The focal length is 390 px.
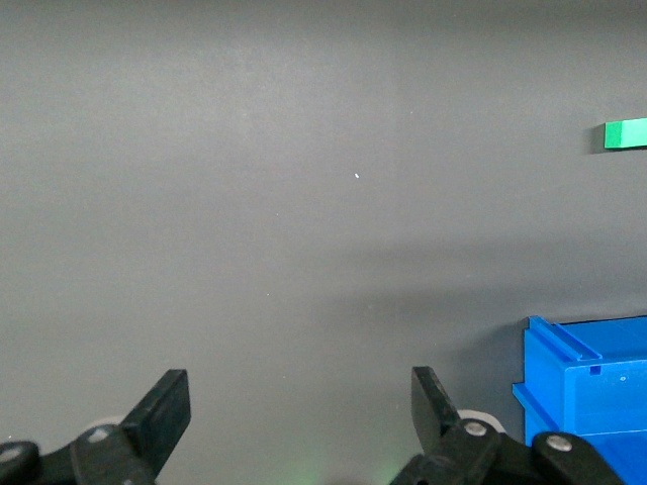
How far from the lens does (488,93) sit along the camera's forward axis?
53.6 cm

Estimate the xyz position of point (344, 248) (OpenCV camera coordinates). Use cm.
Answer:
(2.6, 0.2, 58.5)

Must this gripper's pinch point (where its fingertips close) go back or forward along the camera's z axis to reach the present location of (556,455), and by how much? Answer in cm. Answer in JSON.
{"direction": "back", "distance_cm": 7.1}

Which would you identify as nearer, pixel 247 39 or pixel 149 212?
pixel 247 39

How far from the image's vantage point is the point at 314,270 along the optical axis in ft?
1.945

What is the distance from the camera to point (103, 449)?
0.329ft

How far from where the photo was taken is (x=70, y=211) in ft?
1.896

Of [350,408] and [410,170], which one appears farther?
[350,408]

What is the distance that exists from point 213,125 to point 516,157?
430 millimetres

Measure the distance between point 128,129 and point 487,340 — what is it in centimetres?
62.1

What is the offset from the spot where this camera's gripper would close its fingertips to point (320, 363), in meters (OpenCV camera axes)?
(0.001, 0.124, 0.462)

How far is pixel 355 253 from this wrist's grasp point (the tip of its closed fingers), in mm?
429

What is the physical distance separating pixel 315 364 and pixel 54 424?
1.503 feet

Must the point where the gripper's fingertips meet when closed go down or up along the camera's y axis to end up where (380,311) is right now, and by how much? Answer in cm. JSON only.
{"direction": "down", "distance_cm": 3.8}

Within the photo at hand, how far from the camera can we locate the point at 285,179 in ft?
1.854

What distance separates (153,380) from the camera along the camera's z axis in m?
0.636

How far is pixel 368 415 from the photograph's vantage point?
2.117ft

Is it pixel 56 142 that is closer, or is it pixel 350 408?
pixel 56 142

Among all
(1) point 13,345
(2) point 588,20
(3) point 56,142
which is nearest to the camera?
(2) point 588,20

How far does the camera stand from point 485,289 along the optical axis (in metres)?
0.596

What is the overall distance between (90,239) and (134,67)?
260mm

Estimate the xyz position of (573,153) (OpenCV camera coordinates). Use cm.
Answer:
(35.1, -13.3, 55.2)

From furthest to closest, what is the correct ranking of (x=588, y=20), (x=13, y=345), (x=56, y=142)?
(x=13, y=345), (x=56, y=142), (x=588, y=20)

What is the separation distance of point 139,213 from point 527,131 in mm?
572

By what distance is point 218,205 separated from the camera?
1.884ft

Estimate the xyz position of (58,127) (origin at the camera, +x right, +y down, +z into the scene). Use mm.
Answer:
(-382, -169, 552)

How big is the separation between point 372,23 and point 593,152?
359 millimetres
